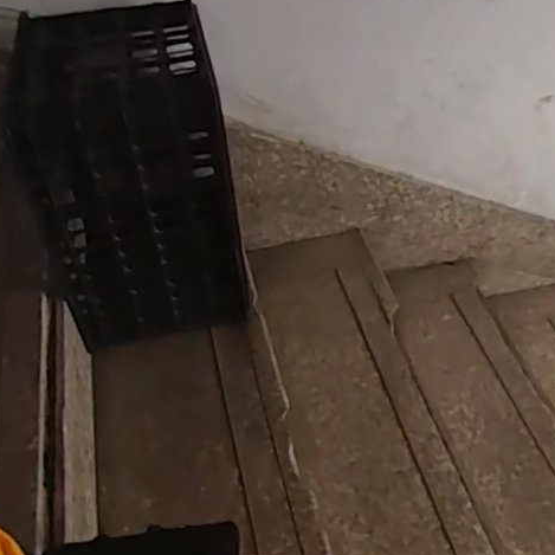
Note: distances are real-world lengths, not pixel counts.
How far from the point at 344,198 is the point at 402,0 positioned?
0.43 meters

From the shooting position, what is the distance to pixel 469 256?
1858mm

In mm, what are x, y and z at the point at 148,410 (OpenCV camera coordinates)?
(-206, 212, 1121)

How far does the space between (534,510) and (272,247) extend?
0.81 m

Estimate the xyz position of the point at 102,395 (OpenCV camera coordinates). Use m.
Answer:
(-0.291, 0.197, 1.169)

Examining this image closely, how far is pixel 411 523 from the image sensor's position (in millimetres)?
1106

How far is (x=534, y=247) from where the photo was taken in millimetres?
1916

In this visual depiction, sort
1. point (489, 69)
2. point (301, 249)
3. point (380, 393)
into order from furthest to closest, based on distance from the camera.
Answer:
point (301, 249) → point (489, 69) → point (380, 393)

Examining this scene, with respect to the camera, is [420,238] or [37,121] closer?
[37,121]

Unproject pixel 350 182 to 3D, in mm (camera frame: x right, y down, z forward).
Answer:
(166, -214, 1590)

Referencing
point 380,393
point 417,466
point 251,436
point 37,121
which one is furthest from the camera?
point 380,393

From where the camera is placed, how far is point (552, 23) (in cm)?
148.7

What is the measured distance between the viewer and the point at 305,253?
1.67 metres

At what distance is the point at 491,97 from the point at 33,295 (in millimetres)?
1035

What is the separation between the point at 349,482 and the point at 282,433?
0.19m

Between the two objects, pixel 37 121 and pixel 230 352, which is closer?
pixel 37 121

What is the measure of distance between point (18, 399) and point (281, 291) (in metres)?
0.75

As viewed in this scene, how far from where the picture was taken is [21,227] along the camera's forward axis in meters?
1.27

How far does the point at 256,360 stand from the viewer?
116.3 cm

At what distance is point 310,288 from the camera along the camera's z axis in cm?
157.8

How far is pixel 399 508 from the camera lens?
1.12 meters

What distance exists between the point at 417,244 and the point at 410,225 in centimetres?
7.5

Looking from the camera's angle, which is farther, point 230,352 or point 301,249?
point 301,249
